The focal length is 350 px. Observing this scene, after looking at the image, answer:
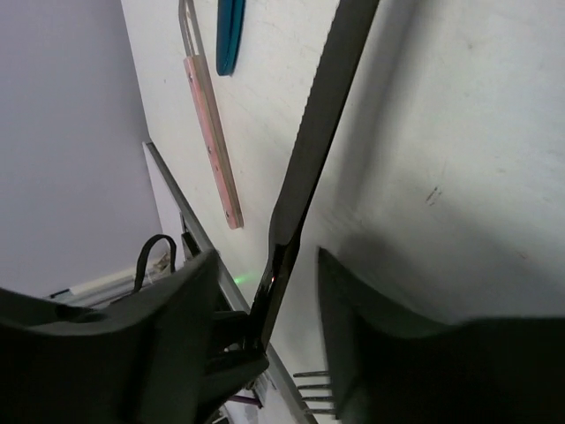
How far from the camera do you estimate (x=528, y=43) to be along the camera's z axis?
0.065 meters

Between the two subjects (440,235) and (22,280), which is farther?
(22,280)

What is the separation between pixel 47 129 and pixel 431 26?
1.818 ft

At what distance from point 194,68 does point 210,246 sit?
198 millimetres

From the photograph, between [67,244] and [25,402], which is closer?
[25,402]

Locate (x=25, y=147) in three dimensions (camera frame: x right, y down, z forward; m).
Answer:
(-0.366, -0.100, 0.486)

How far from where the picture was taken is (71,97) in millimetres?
477

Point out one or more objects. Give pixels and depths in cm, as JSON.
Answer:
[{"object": "black knife", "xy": [322, 115], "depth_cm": 9.3}, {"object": "pink-handled fork", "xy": [212, 132], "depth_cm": 22.4}]

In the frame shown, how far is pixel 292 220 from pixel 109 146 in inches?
20.68

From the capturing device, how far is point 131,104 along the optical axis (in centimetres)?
52.0

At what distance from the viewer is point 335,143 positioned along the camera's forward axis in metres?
0.126

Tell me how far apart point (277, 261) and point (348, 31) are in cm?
7.5

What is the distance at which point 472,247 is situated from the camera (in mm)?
88

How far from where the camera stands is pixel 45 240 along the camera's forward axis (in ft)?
1.928

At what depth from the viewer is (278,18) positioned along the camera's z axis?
0.438 ft

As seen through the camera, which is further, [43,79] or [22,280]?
[22,280]

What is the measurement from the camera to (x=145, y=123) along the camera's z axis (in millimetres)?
548

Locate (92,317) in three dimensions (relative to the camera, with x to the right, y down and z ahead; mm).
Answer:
(-42, 22, 75)
